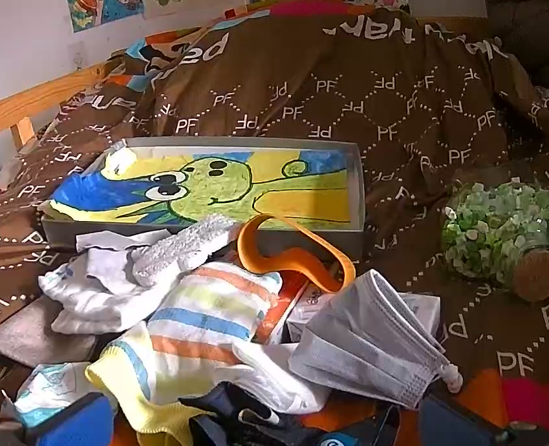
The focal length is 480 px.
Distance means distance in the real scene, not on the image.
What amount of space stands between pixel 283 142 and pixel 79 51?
991 millimetres

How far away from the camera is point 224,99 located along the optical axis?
30.19 inches

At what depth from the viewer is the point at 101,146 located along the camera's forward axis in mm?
722

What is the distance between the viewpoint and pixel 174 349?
1.016 ft

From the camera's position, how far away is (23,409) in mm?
249

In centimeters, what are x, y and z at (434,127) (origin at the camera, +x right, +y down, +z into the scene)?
(21.9, -13.5, 62.7)

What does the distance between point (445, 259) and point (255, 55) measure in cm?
54.8

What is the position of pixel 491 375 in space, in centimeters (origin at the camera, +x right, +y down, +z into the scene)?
(14.0, 9.4, 27.3)

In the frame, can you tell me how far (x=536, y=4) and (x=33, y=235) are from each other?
2.941 feet

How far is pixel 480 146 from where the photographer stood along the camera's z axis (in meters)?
0.59

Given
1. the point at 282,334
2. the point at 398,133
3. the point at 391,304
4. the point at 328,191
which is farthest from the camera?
the point at 398,133

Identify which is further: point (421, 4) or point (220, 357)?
point (421, 4)

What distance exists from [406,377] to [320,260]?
0.439 ft

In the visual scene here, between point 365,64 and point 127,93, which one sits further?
point 127,93

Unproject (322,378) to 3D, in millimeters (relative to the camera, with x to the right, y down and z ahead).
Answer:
(31, 98, 292)

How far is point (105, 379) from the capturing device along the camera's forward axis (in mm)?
256

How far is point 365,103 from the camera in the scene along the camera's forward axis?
720 millimetres

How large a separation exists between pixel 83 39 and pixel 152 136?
0.81 metres

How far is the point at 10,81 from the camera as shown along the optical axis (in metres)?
1.42

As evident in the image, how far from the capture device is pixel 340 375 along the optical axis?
0.29 metres

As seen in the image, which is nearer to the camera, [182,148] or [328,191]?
[328,191]

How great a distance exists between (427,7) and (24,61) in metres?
1.24

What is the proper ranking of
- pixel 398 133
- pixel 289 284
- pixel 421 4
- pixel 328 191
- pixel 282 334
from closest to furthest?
pixel 282 334 < pixel 289 284 < pixel 328 191 < pixel 398 133 < pixel 421 4
